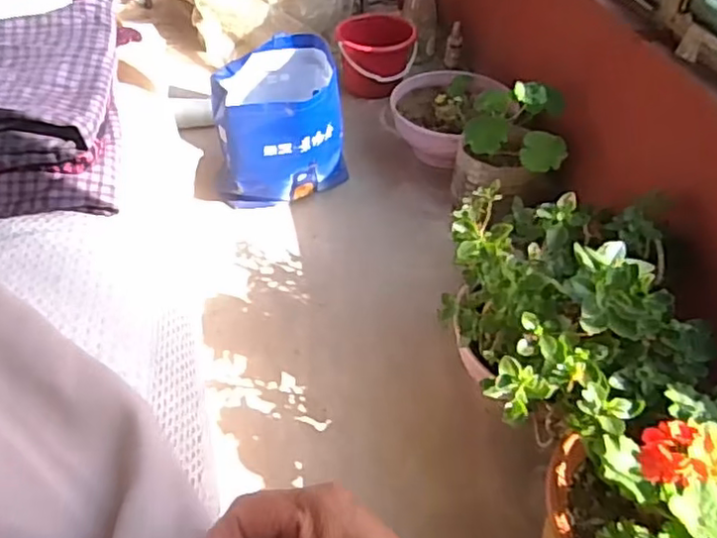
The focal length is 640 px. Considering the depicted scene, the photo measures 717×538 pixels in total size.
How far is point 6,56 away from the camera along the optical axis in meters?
0.565

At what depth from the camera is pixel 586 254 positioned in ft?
2.908

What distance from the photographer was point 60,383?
41.5 centimetres

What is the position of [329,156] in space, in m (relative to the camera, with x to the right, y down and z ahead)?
(-0.070, -0.253, 1.415)

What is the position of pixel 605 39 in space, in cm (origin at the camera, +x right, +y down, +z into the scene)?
(47.8, -45.9, 133.1)

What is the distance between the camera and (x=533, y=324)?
829mm

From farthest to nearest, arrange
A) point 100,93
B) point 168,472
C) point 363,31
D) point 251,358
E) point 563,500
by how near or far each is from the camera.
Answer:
point 363,31, point 251,358, point 563,500, point 100,93, point 168,472

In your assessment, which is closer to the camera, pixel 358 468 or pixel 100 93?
pixel 100 93

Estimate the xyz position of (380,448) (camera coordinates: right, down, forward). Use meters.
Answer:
(0.027, 0.280, 1.057)

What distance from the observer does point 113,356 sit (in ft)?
1.512

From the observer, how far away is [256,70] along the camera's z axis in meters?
1.411

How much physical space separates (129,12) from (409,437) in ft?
6.439

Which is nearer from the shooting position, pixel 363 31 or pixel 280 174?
pixel 280 174

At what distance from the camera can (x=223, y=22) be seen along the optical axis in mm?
1967

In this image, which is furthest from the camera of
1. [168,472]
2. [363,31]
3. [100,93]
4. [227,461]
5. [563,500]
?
[363,31]

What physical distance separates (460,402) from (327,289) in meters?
0.340

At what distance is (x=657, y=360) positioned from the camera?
33.93 inches

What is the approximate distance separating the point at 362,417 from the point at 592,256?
0.443m

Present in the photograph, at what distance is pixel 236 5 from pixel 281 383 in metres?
1.357

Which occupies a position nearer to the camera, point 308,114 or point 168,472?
point 168,472

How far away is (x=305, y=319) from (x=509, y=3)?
114.3 centimetres

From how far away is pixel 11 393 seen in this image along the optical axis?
406 millimetres
